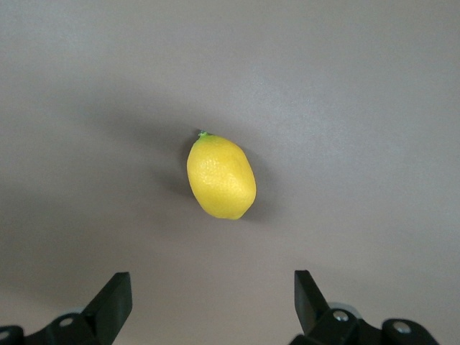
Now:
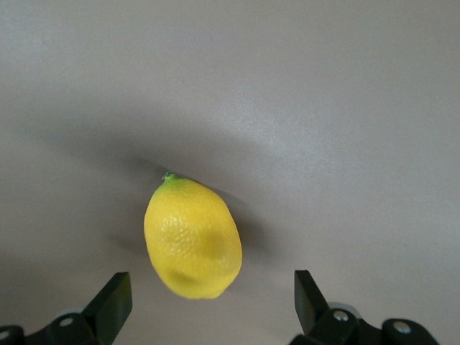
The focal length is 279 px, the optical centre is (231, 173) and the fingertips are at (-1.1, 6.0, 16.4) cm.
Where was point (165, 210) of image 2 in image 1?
[203, 154]
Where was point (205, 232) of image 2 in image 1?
[231, 169]
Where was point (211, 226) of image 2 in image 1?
[235, 165]
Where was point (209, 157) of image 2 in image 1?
[231, 120]
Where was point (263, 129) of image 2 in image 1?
[271, 99]
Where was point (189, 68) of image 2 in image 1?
[215, 53]
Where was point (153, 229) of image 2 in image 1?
[194, 167]
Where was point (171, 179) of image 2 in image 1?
[205, 135]
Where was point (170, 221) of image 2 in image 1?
[207, 161]
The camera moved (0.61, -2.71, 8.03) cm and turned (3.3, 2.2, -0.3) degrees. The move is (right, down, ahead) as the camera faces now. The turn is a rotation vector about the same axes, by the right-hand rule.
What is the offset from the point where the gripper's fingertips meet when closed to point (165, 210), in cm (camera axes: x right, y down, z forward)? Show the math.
Same point in image 1: (203, 154)
Lens distortion: small
Without the rotation = (203, 154) rotated by (-3.3, -2.2, 0.3) degrees = (192, 170)
Parallax in y = 170 − 210 = -40 px
Pixels from centre = 170 − 173 = -3 px
Depth = (focal length × move down − pixels from centre × move ahead) ÷ parallax = (279 × (-2.71) − (-3) × 8.03) ÷ (-40) = (-756.09 − (-24.09)) ÷ (-40) = -732 ÷ (-40) = 18.3 cm
Right of the camera = (x − centre x) × depth ÷ focal length = (165 − 231) × 18.3 ÷ 279 = -4.3 cm
Down from the camera = (y − centre y) × depth ÷ focal length = (210 − 173) × 18.3 ÷ 279 = 2.4 cm
Offset = (right, down, depth) − fingertips = (-4.3, 2.4, 18.3) − (-1.1, 6.0, 16.4) = (-3.2, -3.6, 1.9) cm
Between the fingers? no
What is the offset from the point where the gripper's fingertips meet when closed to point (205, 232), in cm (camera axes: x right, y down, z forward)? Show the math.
Same point in image 1: (231, 169)
Lens distortion: small
Without the rotation = (231, 169) rotated by (-3.3, -2.2, 0.3) degrees = (220, 185)
Parallax in y = 185 − 232 = -47 px
Pixels from centre = 185 − 173 = 12 px
Depth = (focal length × move down − pixels from centre × move ahead) ÷ parallax = (279 × (-2.71) − 12 × 8.03) ÷ (-47) = (-756.09 − 96.36) ÷ (-47) = -852.45 ÷ (-47) = 18.1 cm
Right of the camera = (x − centre x) × depth ÷ focal length = (205 − 231) × 18.1 ÷ 279 = -1.7 cm
Down from the camera = (y − centre y) × depth ÷ focal length = (232 − 173) × 18.1 ÷ 279 = 3.8 cm
Offset = (right, down, depth) − fingertips = (-1.7, 3.8, 18.1) − (-1.1, 6.0, 16.4) = (-0.6, -2.2, 1.7) cm
Between the fingers? no
